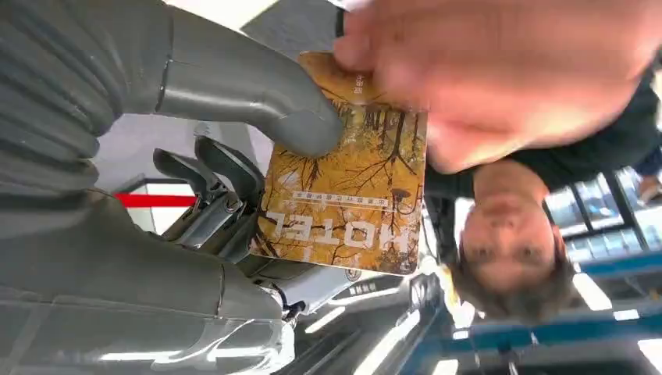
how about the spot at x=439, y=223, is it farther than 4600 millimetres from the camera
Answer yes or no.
no

